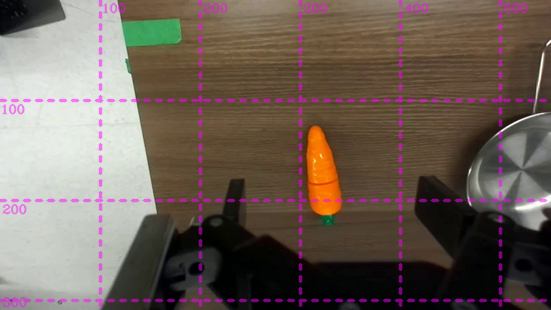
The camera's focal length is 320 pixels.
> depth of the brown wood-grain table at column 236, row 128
It's 35.5 centimetres away.
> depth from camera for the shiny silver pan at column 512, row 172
Approximately 35.0 centimetres.
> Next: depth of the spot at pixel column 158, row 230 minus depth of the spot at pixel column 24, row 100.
Close to -98.9 centimetres.
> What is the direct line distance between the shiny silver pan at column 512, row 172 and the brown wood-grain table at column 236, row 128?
31.0 centimetres or so.
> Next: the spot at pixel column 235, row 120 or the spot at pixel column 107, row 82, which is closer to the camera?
The spot at pixel column 235, row 120, I think.
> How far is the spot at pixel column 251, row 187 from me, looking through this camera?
About 37.8 centimetres from the camera.
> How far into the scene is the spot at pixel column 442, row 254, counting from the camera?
Close to 39.4 centimetres.
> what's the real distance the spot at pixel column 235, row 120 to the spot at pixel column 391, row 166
Looks like 18.3 centimetres.
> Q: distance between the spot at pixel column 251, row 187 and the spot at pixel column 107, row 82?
Somewhere around 90.5 centimetres.
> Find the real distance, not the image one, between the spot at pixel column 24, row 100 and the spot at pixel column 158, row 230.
Estimated: 131.0 centimetres.
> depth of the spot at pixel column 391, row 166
The spot at pixel column 391, row 166 sits about 35.9 centimetres away.
